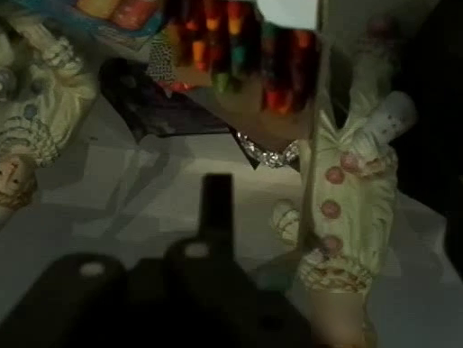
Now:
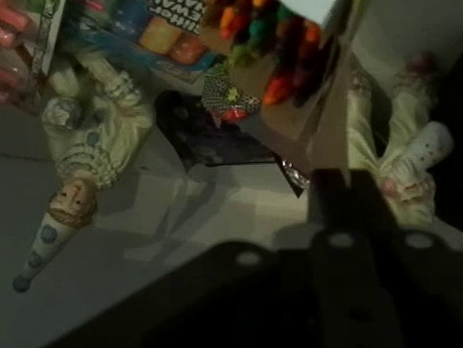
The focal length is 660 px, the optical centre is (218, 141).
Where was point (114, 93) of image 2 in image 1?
[53, 61]
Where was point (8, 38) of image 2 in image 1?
out of view
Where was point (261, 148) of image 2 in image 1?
[214, 119]
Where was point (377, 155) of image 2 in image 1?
[337, 127]
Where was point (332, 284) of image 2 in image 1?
on the gripper
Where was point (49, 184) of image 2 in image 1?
out of view
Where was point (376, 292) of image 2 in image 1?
on the gripper
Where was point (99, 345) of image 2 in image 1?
on the gripper
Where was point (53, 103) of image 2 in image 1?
out of view
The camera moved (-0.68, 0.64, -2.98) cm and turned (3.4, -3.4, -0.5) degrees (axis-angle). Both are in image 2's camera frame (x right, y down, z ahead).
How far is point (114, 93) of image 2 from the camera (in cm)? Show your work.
In image 1: (53, 61)
Lens distortion: small
Without the rotation = (53, 61) rotated by (-3.4, 3.4, 0.5) degrees = (95, 100)
Disparity in x = 95 - 114 = -19 px
Pixels from centre = 95 - 218 = -123 px
Depth = (focal length * move right - pixels from centre * move ahead) / disparity = (660 * (-0.68) - (-123) * (-2.98)) / (-19) = (-448.8 - 366.54) / (-19) = -815.34 / (-19) = 42.9 cm
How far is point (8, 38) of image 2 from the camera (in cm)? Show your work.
In image 1: out of view, so can't triangulate
Estimated depth ≈ 36.7 cm
